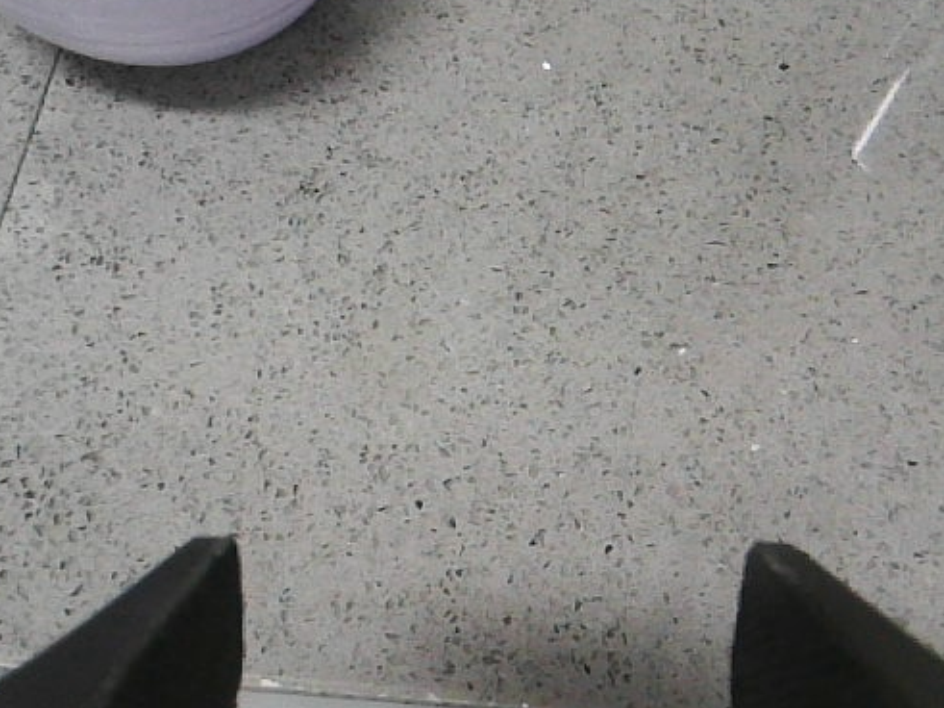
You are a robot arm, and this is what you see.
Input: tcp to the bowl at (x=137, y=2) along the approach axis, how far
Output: I'd say 16.4 cm.
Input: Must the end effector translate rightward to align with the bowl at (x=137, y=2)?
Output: Nope.
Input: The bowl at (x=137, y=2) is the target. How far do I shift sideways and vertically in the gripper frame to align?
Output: You'd move 9.0 cm to the left and 7.1 cm up.
